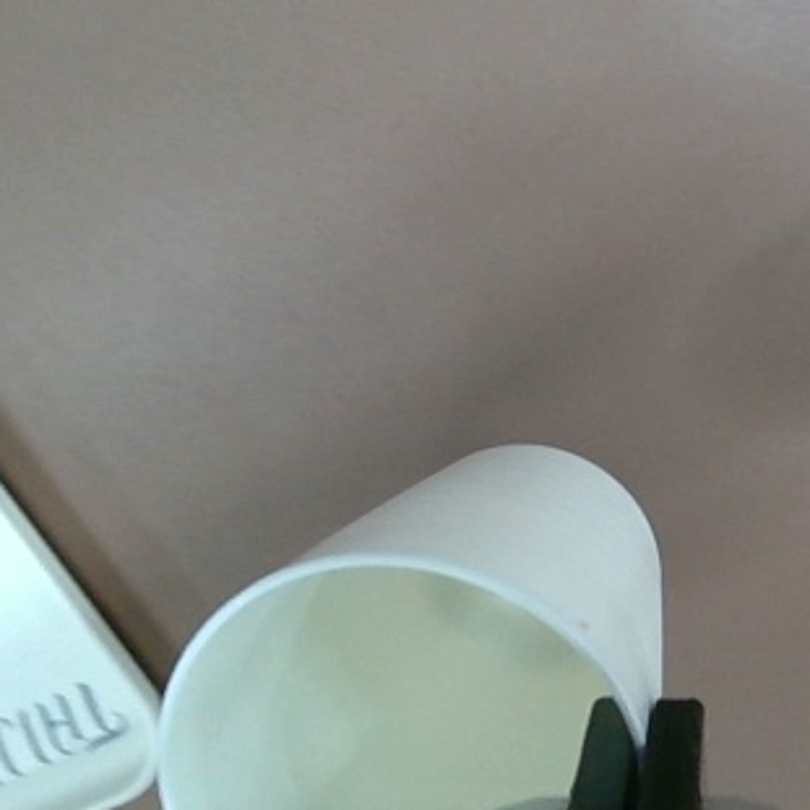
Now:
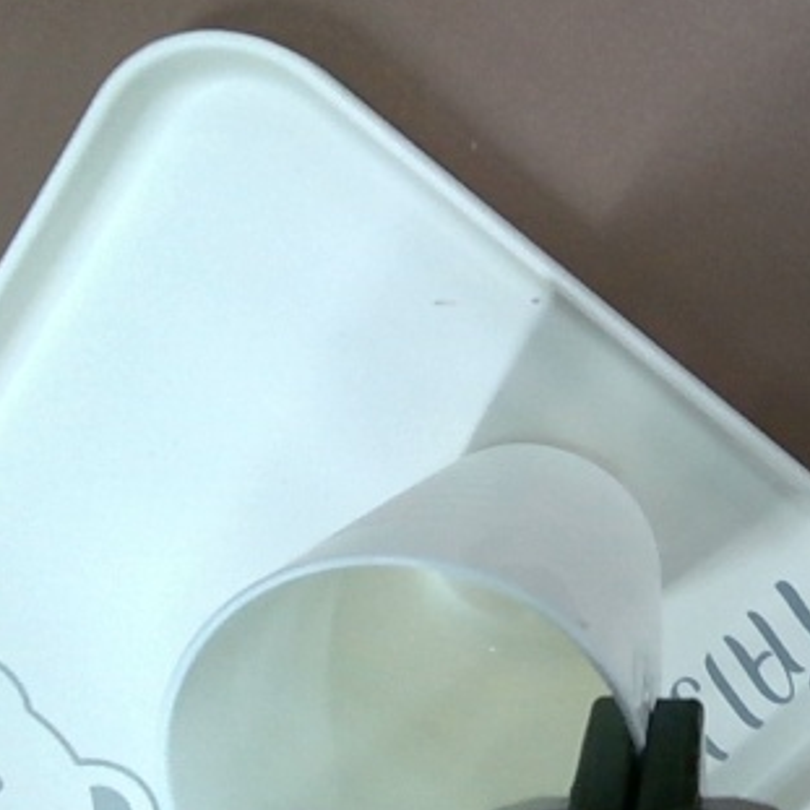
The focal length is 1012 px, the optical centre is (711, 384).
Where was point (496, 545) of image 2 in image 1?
moved
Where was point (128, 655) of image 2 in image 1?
out of view
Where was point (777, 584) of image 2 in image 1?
[79, 684]
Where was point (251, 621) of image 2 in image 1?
moved
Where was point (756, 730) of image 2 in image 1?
[43, 765]
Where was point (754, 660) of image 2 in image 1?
[52, 723]
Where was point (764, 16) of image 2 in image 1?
[154, 369]
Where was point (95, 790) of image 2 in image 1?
out of view
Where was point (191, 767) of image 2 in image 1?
moved
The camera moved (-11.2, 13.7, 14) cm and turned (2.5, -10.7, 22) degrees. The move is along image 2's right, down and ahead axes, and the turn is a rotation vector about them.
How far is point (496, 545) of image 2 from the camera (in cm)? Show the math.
Match in image 1: it moved, so can't triangulate
Estimated depth ≈ 15.1 cm
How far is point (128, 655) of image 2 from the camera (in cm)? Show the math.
Match in image 1: out of view, so can't triangulate
Estimated depth ≈ 25.7 cm
